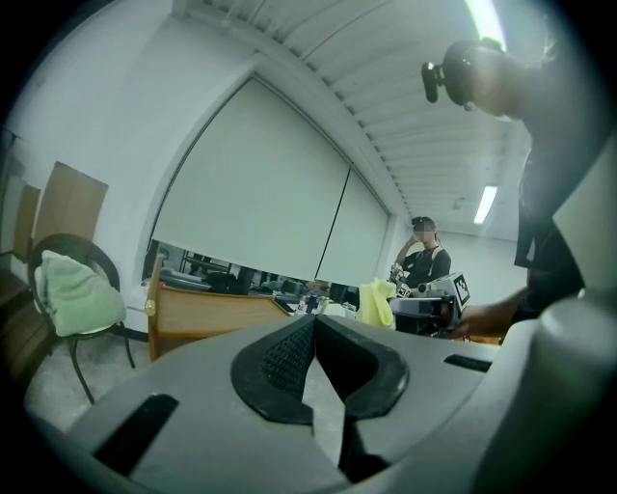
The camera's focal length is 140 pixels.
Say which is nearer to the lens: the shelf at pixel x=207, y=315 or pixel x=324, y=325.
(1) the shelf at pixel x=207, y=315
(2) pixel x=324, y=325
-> (2)
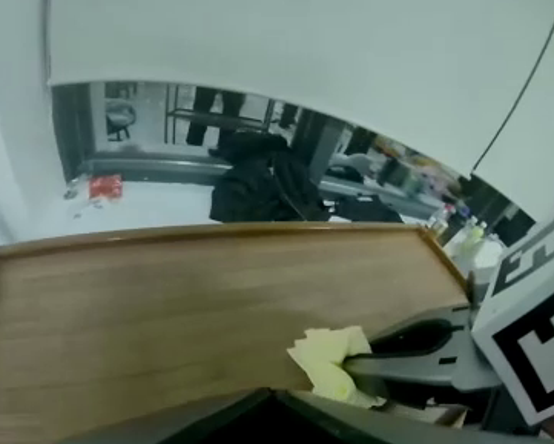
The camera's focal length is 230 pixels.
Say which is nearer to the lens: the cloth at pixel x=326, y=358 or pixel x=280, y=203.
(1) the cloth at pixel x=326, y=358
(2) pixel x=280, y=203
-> (1)
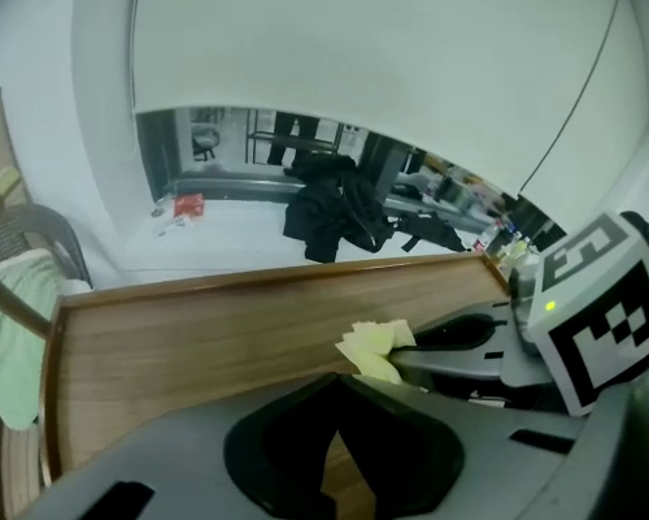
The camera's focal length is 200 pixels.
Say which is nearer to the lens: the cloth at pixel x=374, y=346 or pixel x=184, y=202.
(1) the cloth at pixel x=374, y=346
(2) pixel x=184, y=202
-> (1)
